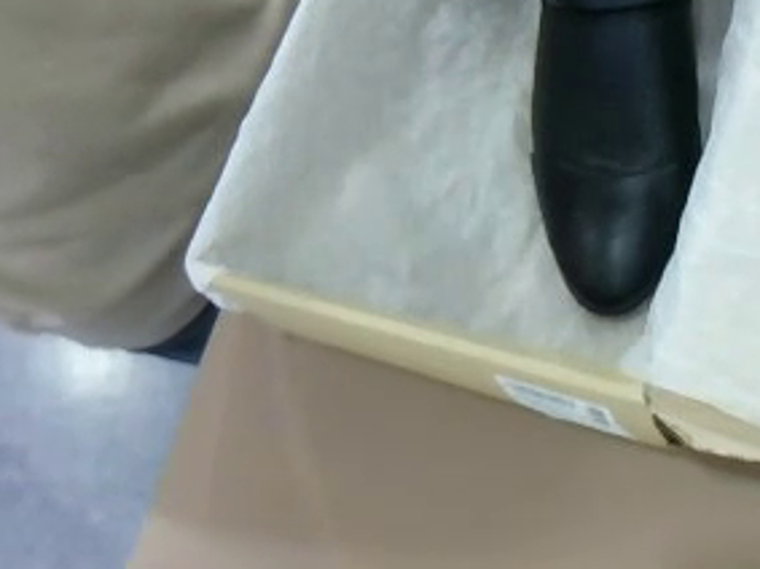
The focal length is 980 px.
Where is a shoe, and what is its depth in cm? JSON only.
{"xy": [616, 140], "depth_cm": 45.0}
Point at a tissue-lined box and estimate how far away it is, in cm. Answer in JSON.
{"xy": [307, 213], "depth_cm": 48.1}
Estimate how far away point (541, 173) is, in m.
0.479
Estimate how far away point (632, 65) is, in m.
0.447
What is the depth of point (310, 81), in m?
0.464
